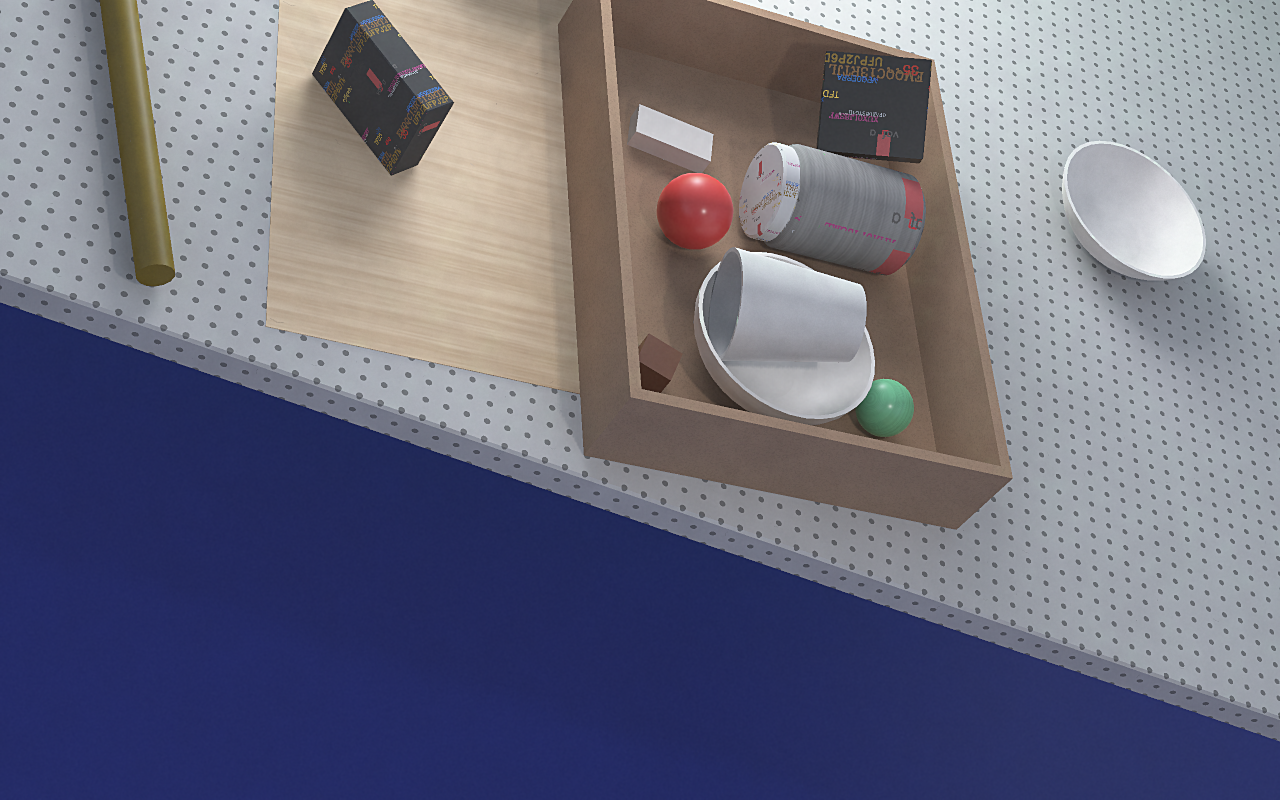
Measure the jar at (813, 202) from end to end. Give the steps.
Physical size ≈ 14.1 cm
Edge pixels: (742, 185), (922, 230)
Size in the image = √((922 − 742)² + (230 − 185)²) = 186 px
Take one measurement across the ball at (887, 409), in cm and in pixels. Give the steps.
Physical size ≈ 3.7 cm
Edge pixels: (866, 395), (908, 424)
Size in the image = √((908 − 866)² + (424 − 395)²) = 51 px
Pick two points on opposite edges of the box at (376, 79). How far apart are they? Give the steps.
Physical size ≈ 10.5 cm
Edge pixels: (335, 27), (428, 146)
Size in the image = √((428 − 335)² + (146 − 27)²) = 151 px
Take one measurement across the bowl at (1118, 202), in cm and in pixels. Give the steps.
Physical size ≈ 14.1 cm
Edge pixels: (1070, 154), (1189, 273)
Size in the image = √((1189 − 1070)² + (273 − 154)²) = 168 px
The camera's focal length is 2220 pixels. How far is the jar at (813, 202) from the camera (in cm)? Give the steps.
Depth = focal length × physical size / size in the image = 2220 × 14.1 / 186 = 168.3 cm
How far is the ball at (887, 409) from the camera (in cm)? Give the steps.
Depth = focal length × physical size / size in the image = 2220 × 3.7 / 51 = 161.1 cm
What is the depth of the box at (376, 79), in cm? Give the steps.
Depth = focal length × physical size / size in the image = 2220 × 10.5 / 151 = 154.4 cm
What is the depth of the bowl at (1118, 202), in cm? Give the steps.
Depth = focal length × physical size / size in the image = 2220 × 14.1 / 168 = 186.3 cm
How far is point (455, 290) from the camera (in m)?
1.539
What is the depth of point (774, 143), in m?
1.663
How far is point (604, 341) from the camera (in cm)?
151.5
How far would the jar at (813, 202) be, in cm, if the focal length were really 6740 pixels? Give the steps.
Depth = focal length × physical size / size in the image = 6740 × 14.1 / 186 = 510.9 cm
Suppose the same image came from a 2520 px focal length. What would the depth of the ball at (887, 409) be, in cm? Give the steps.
Depth = focal length × physical size / size in the image = 2520 × 3.7 / 51 = 182.8 cm
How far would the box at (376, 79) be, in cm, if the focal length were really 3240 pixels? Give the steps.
Depth = focal length × physical size / size in the image = 3240 × 10.5 / 151 = 225.3 cm
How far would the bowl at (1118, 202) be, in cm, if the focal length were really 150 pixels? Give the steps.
Depth = focal length × physical size / size in the image = 150 × 14.1 / 168 = 12.6 cm
